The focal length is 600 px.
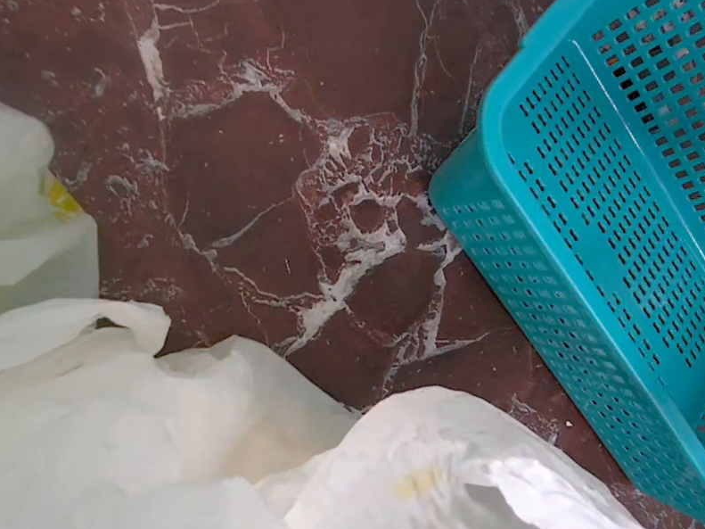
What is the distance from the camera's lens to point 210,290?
1.085 ft

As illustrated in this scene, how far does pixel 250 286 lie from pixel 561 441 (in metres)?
0.257

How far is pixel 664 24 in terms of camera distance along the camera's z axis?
0.465 metres

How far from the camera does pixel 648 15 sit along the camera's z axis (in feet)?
1.528

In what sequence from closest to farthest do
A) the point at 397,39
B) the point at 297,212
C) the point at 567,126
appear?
1. the point at 297,212
2. the point at 397,39
3. the point at 567,126

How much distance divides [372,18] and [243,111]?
11.8 cm

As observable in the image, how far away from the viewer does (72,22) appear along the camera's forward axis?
1.026ft

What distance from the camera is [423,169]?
41.6 cm

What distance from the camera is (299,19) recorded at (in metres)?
0.383

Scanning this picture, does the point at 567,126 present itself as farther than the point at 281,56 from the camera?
Yes

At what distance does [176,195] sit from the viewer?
0.328 metres

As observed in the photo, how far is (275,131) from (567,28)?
0.169 metres

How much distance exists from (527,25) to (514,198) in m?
0.230

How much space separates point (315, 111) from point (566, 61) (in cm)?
22.9

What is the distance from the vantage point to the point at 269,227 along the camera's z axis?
35.4 cm

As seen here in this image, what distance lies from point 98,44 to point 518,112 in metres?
0.296

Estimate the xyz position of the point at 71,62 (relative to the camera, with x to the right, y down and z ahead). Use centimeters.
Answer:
(-15.0, -10.0, 31.0)

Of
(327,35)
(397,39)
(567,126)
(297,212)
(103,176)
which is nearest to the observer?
(103,176)

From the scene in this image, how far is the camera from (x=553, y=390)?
1.468 feet

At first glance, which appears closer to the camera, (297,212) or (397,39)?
(297,212)

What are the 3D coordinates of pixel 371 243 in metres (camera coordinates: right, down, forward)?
(0.010, -0.012, 0.388)

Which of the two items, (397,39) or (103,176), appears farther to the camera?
(397,39)

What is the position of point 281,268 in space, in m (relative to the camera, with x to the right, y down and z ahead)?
(-0.044, 0.003, 0.354)
